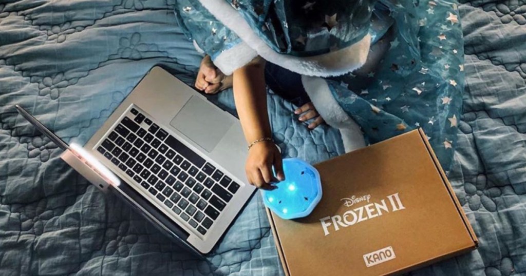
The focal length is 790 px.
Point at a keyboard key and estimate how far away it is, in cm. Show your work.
Location: (184, 151)
Endpoints: (167, 137), (202, 164)
Size in pixels = sqrt((202 - 167)^2 + (164 - 137)^2) = 44 px
Physical size ≈ 8.7 cm
Depth = focal length * physical size / size in pixels = 790 * 8.7 / 44 = 156.2 cm
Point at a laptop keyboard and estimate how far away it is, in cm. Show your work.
Location: (168, 170)
Endpoints: (113, 128), (222, 210)
Size in pixels = sqrt((222 - 113)^2 + (210 - 128)^2) = 136 px
Physical size ≈ 26.3 cm
Depth = focal length * physical size / size in pixels = 790 * 26.3 / 136 = 152.8 cm
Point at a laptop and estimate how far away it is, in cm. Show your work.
Location: (172, 159)
Endpoints: (17, 106), (236, 216)
Size in pixels = sqrt((236 - 17)^2 + (216 - 106)^2) = 245 px
Physical size ≈ 47.6 cm
Depth = focal length * physical size / size in pixels = 790 * 47.6 / 245 = 153.5 cm
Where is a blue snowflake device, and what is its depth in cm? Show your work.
Location: (295, 191)
Endpoints: (279, 216), (311, 165)
Size in pixels = sqrt((311 - 279)^2 + (216 - 165)^2) = 60 px
Physical size ≈ 10.5 cm
Depth = focal length * physical size / size in pixels = 790 * 10.5 / 60 = 138.2 cm
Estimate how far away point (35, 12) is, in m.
1.628
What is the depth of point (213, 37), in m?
1.433
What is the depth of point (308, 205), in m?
1.359
